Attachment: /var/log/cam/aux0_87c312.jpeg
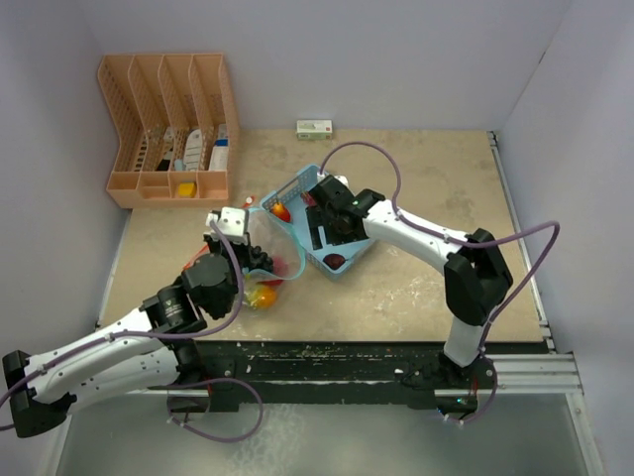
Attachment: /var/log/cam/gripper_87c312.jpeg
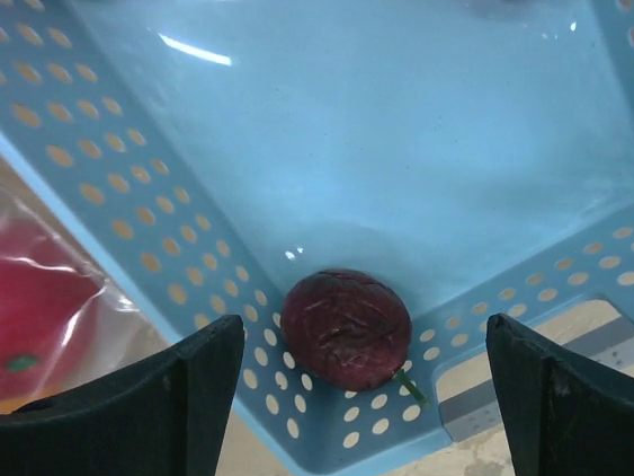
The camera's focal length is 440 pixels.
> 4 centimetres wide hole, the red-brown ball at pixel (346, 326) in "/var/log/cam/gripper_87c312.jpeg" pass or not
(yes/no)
no
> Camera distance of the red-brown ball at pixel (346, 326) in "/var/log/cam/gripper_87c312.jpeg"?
18.3 centimetres
